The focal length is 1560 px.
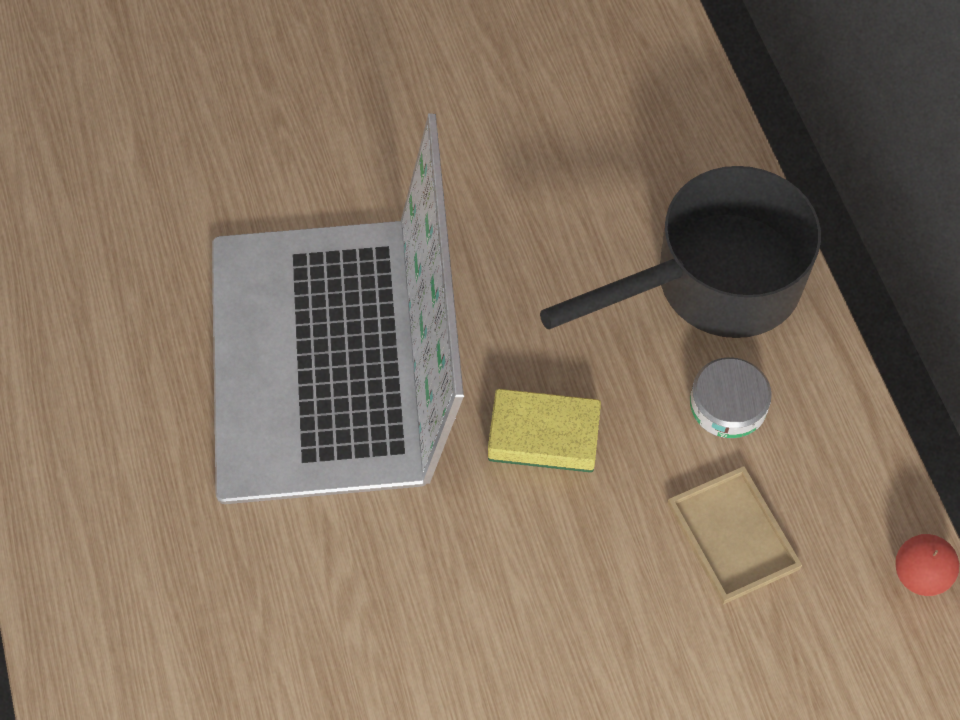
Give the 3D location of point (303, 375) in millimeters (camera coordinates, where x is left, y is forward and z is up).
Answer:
(194, 1716, -17)

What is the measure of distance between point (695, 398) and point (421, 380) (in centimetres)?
29.5

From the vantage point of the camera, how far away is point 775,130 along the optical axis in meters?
2.70

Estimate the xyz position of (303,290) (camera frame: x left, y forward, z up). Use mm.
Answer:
(200, 1767, 79)

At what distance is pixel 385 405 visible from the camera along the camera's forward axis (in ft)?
5.57

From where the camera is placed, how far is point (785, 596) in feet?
5.27

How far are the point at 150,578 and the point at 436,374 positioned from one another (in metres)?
0.37

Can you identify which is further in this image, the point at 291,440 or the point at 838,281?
the point at 838,281

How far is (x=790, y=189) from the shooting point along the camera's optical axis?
1733mm

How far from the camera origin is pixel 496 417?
1670 millimetres

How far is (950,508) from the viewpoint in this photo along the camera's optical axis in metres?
2.37

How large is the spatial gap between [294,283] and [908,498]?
716mm

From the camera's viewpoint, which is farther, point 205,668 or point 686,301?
point 686,301

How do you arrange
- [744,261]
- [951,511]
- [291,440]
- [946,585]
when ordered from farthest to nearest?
1. [951,511]
2. [744,261]
3. [291,440]
4. [946,585]

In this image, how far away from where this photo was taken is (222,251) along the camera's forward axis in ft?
5.88

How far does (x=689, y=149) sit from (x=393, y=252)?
0.38 m

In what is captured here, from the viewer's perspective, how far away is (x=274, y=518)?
5.419 ft
